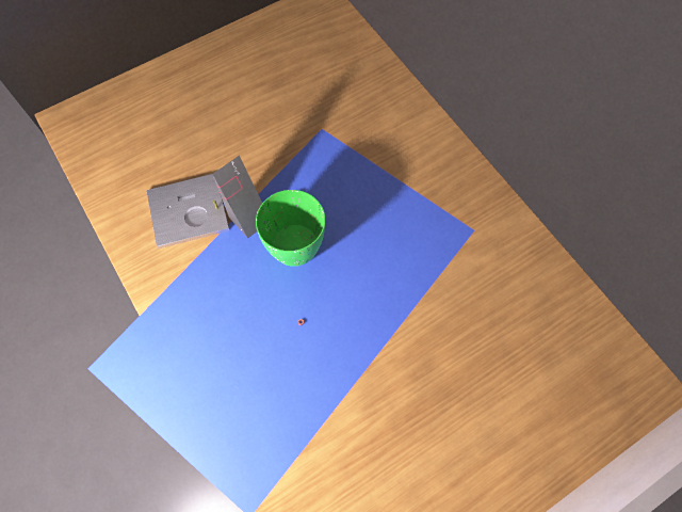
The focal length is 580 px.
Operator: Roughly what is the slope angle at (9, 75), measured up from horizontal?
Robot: approx. 90°
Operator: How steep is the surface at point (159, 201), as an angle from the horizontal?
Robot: approx. 0°
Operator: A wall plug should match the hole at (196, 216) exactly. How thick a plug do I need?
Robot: approx. 4.3cm
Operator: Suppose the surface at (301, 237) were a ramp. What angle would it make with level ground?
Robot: approx. 0°
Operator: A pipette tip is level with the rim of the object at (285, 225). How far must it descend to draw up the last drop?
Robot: approx. 10.0cm
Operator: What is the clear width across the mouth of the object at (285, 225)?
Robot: approx. 11.4cm
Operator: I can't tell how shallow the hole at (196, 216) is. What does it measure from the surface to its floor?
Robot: approx. 0.7cm
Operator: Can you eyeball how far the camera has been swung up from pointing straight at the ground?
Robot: approx. 24°
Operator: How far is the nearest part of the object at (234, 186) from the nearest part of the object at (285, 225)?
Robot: approx. 2.6cm
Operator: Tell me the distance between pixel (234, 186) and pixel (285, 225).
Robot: approx. 13.2cm
